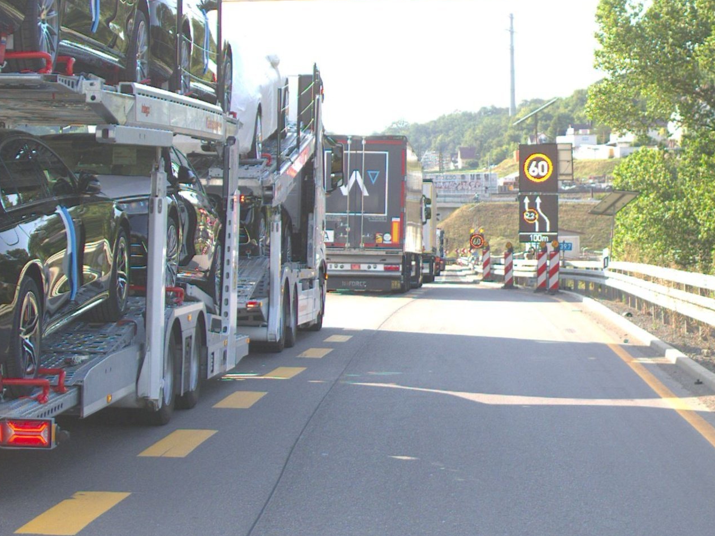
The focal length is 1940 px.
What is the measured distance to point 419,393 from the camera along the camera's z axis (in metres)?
17.7

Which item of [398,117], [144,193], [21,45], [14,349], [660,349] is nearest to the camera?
[21,45]

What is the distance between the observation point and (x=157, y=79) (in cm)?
1418

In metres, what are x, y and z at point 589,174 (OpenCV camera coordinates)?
(8.23, -3.28, 68.49)

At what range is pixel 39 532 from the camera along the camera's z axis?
9437 millimetres

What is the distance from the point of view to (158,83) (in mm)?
12997

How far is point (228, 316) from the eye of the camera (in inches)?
709

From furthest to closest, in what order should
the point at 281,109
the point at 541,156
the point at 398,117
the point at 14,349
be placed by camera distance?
1. the point at 541,156
2. the point at 398,117
3. the point at 281,109
4. the point at 14,349

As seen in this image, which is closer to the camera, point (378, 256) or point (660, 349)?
point (660, 349)

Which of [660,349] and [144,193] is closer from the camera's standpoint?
[144,193]

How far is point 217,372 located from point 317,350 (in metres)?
7.74

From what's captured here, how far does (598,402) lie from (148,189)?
4.62 meters

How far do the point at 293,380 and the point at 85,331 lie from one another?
227 inches

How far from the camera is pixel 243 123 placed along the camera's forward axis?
18.7m

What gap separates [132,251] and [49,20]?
122 inches

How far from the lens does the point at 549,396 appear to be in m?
17.7

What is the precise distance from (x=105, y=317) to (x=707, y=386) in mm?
7641

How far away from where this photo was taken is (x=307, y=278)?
77.6 feet

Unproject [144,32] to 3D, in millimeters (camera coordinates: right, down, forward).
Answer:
(-1500, -1653, 13660)

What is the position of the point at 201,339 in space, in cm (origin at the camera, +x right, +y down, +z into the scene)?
(-121, 55, 1501)

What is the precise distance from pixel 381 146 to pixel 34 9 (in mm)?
38980

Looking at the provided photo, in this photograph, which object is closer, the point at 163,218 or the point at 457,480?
the point at 457,480

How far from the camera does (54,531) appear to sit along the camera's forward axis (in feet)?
31.2
